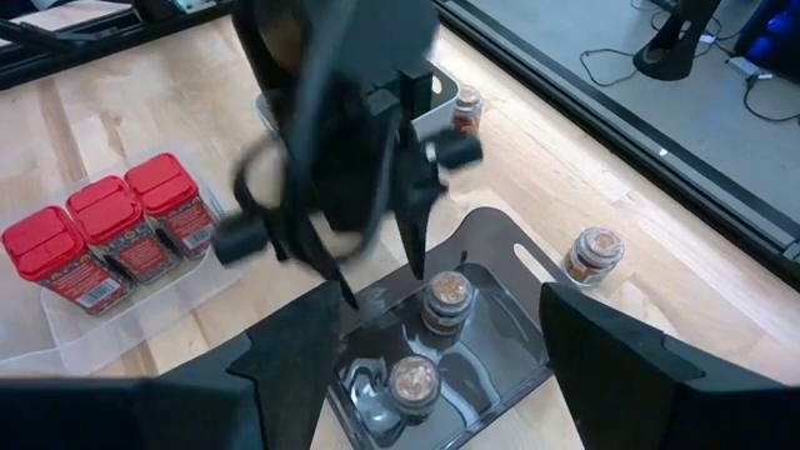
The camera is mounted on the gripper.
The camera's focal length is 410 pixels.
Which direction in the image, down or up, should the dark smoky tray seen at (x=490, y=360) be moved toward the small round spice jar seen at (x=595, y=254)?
up
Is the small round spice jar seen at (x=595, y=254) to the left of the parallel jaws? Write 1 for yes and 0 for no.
0
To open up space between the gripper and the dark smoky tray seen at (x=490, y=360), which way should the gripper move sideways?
left
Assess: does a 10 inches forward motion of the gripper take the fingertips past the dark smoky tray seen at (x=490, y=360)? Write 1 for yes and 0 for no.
1
